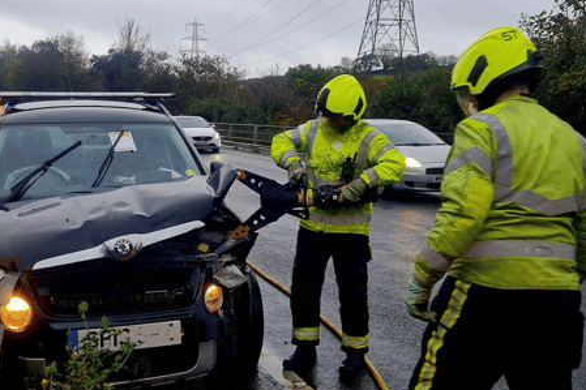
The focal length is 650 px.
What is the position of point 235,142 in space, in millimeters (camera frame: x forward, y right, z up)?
(33305, -2988, 2700)

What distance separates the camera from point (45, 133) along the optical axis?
409cm

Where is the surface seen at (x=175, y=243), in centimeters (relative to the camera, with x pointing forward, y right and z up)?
(298, -55, -23)

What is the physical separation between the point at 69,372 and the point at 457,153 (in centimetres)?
158

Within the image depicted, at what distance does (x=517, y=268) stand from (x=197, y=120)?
2413 cm

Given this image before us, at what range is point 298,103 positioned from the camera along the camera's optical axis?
33.9 metres

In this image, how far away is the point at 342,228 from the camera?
4.04 m

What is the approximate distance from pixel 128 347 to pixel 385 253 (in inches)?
230

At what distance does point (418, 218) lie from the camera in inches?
416

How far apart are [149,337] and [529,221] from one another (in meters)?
1.64

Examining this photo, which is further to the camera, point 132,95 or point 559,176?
point 132,95

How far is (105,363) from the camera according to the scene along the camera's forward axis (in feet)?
9.02

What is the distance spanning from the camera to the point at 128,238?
9.20 feet

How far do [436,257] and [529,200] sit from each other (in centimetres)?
35

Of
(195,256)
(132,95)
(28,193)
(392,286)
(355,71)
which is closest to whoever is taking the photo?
(195,256)

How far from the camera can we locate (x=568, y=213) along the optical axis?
2315 millimetres

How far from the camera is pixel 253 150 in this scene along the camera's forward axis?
30.2 m

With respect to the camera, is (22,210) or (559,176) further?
(22,210)

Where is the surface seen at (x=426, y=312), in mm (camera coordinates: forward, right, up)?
(2419, 475, -425)

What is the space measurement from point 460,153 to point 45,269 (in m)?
1.73

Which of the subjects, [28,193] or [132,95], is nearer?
[28,193]

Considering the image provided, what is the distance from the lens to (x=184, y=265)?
2961mm

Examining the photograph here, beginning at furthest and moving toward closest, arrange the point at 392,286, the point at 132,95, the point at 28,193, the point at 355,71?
the point at 355,71, the point at 392,286, the point at 132,95, the point at 28,193
